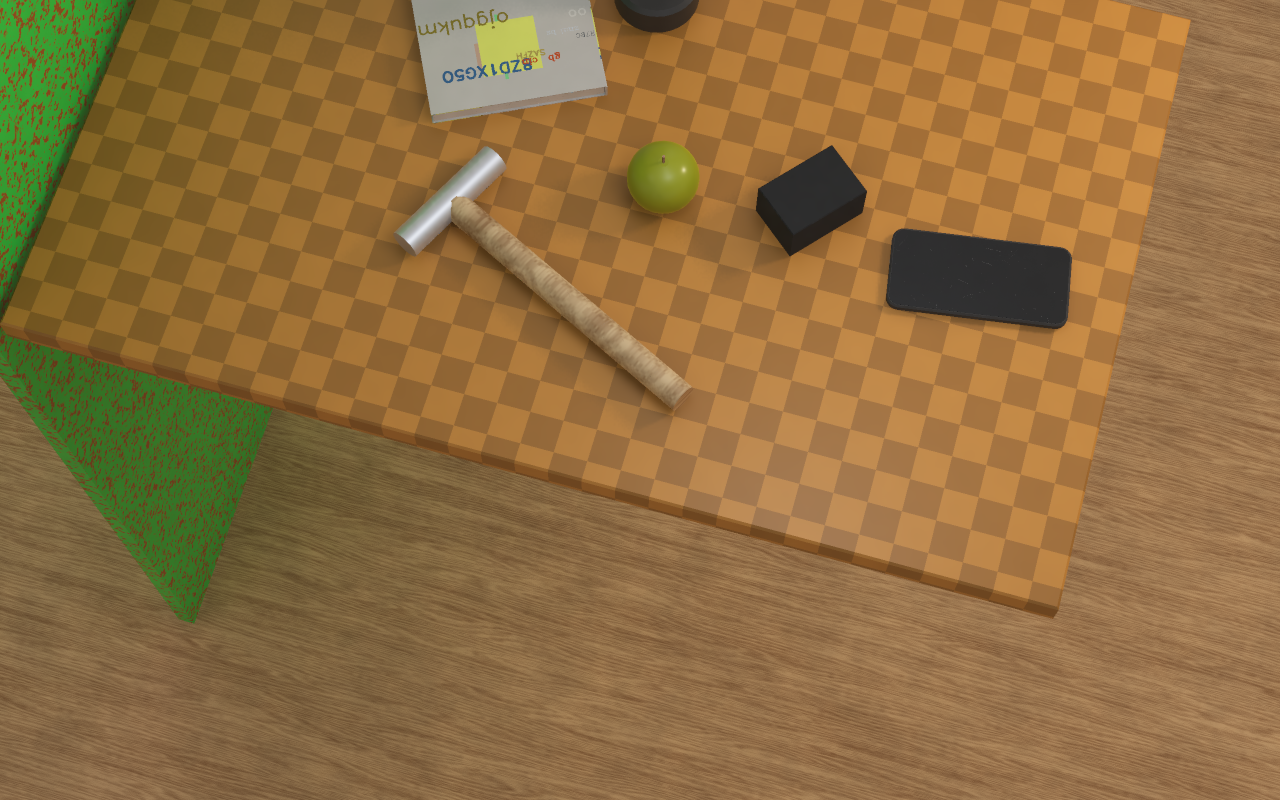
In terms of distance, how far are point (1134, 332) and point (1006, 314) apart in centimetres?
106.8

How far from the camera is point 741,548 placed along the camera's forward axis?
2.762 m

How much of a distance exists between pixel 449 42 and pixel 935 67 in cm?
42.5

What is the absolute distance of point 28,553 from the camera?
2.758 metres

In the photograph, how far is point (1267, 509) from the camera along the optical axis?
9.123 ft

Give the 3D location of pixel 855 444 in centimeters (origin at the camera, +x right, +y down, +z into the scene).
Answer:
(17.6, 3.6, 181.8)

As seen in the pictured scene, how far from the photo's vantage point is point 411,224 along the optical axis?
1860mm

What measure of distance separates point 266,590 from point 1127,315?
1.152m

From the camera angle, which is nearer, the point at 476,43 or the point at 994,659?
the point at 476,43

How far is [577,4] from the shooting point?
1946 mm

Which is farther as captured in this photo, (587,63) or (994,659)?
(994,659)

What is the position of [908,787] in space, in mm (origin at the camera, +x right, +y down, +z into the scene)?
(321, 463, 2656)

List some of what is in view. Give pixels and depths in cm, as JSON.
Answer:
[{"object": "phone", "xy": [979, 278], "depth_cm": 186.2}, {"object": "hammer", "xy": [533, 272], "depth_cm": 184.5}]

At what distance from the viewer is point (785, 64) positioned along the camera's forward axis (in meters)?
1.944

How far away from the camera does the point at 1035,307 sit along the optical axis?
185.3 centimetres

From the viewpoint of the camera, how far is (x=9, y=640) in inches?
107.05

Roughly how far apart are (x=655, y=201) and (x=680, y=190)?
23mm
